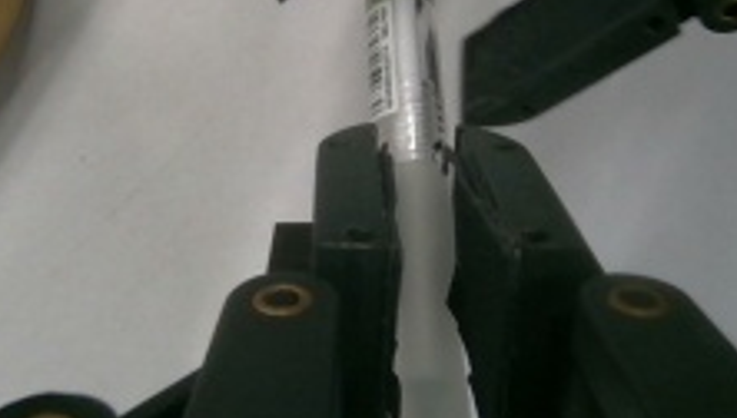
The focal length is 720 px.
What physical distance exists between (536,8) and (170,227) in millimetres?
99

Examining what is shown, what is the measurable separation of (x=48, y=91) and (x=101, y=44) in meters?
0.018

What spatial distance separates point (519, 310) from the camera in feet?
0.247

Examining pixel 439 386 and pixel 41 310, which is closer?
pixel 439 386

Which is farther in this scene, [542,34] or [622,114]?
[622,114]

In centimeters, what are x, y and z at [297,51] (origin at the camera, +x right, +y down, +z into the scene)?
(-1.8, -4.1, 18.2)

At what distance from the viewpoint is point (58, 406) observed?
61mm

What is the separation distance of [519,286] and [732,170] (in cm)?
13.6

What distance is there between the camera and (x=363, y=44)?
7.23 inches

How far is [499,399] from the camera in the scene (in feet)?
0.260

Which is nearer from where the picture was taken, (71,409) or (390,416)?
(71,409)

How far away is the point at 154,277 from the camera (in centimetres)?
17.2

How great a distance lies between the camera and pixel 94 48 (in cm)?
17.9

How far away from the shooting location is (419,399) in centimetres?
8.7

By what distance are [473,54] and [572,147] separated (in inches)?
2.23

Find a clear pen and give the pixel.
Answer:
(403, 81)

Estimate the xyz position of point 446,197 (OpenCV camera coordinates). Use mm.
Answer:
(10, -2, 93)

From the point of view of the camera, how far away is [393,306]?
80mm
